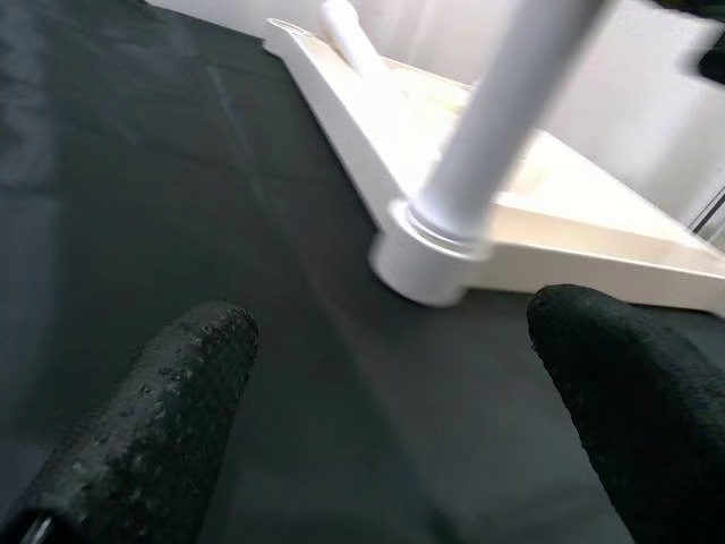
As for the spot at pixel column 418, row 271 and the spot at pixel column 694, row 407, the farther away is the spot at pixel column 418, row 271.
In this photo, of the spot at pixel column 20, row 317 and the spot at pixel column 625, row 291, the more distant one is the spot at pixel column 625, row 291.
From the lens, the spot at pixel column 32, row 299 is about 16.9 cm away.
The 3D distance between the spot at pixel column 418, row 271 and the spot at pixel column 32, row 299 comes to 17.2 cm.
